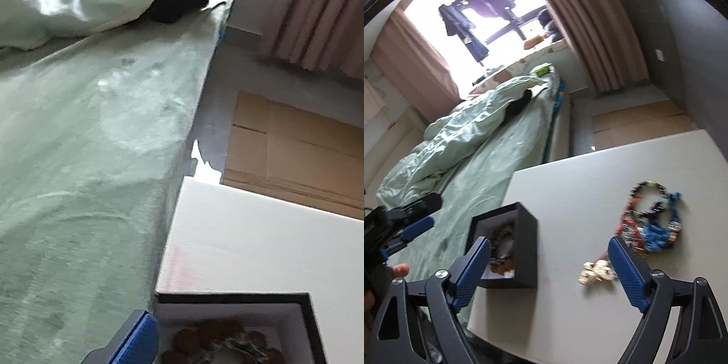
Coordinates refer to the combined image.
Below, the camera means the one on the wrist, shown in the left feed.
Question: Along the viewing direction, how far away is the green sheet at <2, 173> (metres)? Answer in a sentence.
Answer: The distance from the camera to the green sheet at <2, 173> is 0.321 m.

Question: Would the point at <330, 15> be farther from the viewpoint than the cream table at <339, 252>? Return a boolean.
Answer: True

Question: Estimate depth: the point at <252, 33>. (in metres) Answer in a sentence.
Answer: Relative to the camera, the point at <252, 33> sits at a depth of 1.582 m.

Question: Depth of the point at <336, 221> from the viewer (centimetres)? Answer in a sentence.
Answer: The estimated depth of the point at <336, 221> from the camera is 33.6 cm.

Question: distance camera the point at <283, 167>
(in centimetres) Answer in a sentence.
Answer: The distance between the lens and the point at <283, 167> is 106.0 cm.

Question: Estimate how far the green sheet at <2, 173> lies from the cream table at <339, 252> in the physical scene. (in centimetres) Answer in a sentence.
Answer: Taking depth into account, the cream table at <339, 252> and the green sheet at <2, 173> are 34.9 cm apart.

